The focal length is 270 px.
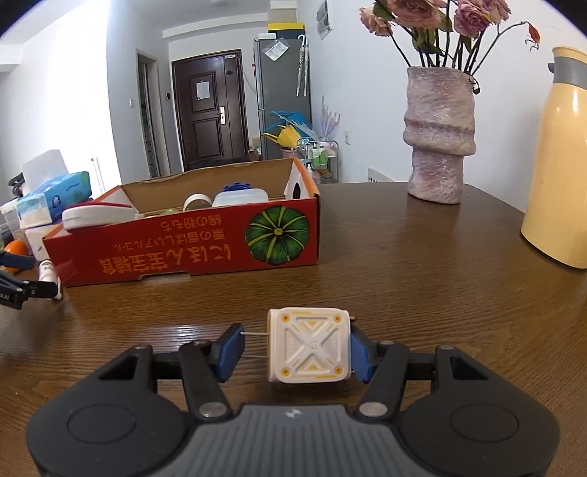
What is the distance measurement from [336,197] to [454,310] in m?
0.31

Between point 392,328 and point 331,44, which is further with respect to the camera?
point 331,44

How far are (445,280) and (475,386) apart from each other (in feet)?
0.69

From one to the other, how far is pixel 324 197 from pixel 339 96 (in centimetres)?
163.6

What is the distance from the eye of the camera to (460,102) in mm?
323

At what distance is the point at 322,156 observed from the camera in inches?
70.59

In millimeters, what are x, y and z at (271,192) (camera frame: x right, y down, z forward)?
(-40, -125, 459)

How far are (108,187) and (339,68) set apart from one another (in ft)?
7.88

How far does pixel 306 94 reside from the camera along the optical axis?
2530mm

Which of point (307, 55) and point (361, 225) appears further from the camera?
point (307, 55)

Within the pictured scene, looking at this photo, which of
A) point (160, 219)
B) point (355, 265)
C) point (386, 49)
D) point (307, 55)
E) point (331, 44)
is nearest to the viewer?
point (160, 219)

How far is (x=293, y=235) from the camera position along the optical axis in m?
0.25

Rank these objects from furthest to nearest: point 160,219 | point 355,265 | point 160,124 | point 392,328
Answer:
point 160,124 → point 355,265 → point 160,219 → point 392,328

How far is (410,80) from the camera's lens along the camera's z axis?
0.36 metres

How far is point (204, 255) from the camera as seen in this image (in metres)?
0.26

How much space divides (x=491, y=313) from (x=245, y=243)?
23.6 cm

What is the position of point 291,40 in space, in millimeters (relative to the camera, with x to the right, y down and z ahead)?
(-34, -2377, 2165)

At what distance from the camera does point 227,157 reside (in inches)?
171.88

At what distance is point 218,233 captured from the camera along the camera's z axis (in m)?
0.25

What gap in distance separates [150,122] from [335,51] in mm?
2836

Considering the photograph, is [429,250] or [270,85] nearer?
[429,250]

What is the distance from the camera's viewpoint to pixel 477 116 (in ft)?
1.80

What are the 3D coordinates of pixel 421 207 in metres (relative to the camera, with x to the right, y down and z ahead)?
(0.211, -0.095, 0.413)
